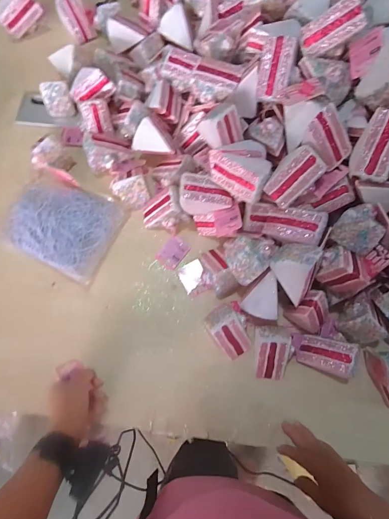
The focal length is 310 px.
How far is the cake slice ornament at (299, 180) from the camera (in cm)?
49.0
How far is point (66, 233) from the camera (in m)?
0.57
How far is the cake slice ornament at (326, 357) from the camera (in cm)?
51.4
